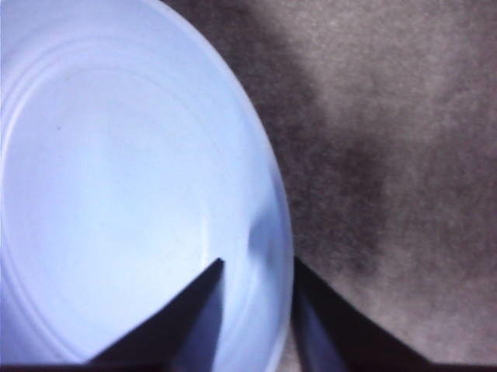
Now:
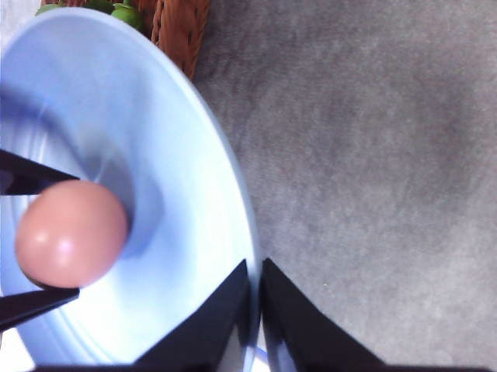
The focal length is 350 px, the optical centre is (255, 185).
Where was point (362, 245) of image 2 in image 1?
hidden
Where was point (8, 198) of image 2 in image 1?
out of view
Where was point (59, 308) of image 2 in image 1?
out of view
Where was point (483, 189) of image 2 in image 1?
hidden
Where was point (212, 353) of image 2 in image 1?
on the gripper
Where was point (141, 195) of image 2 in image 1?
out of view
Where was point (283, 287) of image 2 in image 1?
on the gripper
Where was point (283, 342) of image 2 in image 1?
on the gripper
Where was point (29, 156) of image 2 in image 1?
out of view
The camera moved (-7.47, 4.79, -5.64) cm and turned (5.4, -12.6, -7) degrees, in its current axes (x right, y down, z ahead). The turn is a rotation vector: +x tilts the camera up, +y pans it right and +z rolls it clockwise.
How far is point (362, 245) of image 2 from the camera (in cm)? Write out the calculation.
Match in image 1: hidden, so can't triangulate
Depth ≈ 21.3 cm
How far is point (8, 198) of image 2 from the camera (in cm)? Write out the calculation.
Match in image 1: out of view, so can't triangulate
Depth ≈ 20.5 cm
